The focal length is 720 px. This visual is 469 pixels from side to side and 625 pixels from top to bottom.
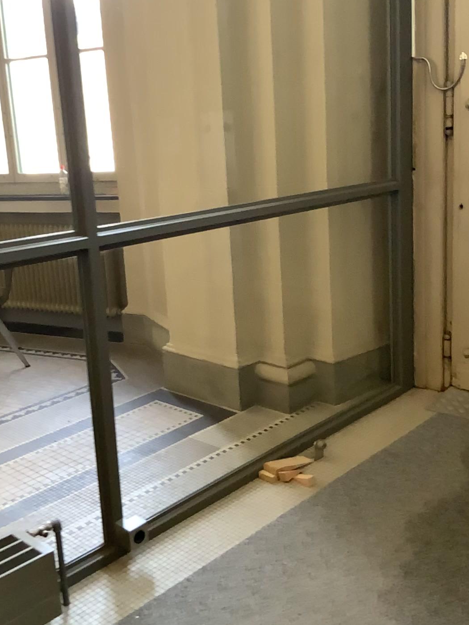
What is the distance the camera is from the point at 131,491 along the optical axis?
2.98 m

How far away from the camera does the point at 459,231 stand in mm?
3698

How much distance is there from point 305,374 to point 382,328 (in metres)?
0.60

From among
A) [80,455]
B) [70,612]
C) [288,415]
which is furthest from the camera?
[288,415]

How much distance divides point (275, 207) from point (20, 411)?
196 centimetres

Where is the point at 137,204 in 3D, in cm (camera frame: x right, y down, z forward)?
(-65, -73, 478)

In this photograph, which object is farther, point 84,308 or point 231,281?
point 231,281

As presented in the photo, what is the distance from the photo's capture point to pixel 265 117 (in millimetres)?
3556

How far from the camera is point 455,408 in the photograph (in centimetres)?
371

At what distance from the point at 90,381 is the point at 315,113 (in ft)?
6.34

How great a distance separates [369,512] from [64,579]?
115 centimetres

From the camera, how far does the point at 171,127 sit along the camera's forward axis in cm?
383

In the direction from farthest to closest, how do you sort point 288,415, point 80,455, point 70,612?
point 288,415
point 80,455
point 70,612

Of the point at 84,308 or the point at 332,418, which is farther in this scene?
the point at 332,418

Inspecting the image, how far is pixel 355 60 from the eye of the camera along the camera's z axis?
3.59 meters

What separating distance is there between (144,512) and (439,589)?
107cm

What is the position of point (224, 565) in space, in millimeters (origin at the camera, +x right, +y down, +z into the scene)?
(-33, 863, 2481)

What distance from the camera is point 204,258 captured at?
3.83 meters

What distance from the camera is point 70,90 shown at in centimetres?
214

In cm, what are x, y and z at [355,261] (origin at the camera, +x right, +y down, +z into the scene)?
(66, -28, 391)

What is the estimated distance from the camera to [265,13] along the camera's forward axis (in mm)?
3475

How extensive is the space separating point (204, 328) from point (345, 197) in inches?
42.6
